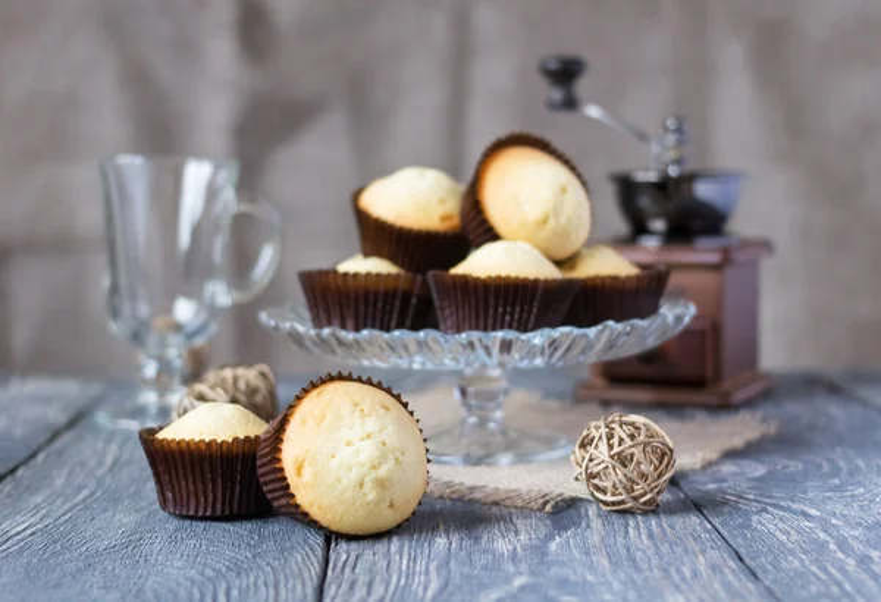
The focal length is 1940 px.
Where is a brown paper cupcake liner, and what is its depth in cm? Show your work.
Pixel: (278, 439)
Edge pixels: (269, 501), (357, 376)
Size in the image = sqrt((357 - 269)^2 + (501 - 376)^2) = 153 px
True size: about 6.2 cm
Depth = focal length * true size / size in the image = 1940 * 6.2 / 153 = 78.6 cm
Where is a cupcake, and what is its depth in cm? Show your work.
Pixel: (345, 457)
Edge pixels: (262, 439), (426, 474)
Size in the image = sqrt((426 - 262)^2 + (474 - 439)^2) = 168 px
True size: about 6.7 cm
Depth = focal length * true size / size in the image = 1940 * 6.7 / 168 = 77.4 cm
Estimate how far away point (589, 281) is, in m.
0.903
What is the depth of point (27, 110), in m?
1.476
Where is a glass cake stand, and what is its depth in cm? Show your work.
Pixel: (485, 369)
Edge pixels: (262, 322), (676, 334)
Size in the image = sqrt((676 - 262)^2 + (334 - 322)^2) = 414 px
True size: about 19.2 cm
Depth = focal length * true size / size in the image = 1940 * 19.2 / 414 = 90.0 cm
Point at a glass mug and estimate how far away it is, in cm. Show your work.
Pixel: (173, 266)
Edge pixels: (150, 425), (191, 157)
Size in the image = sqrt((191 - 150)^2 + (425 - 157)^2) = 271 px
True size: about 14.6 cm
Depth = focal length * true size / size in the image = 1940 * 14.6 / 271 = 104.5 cm
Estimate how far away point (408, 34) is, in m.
1.465
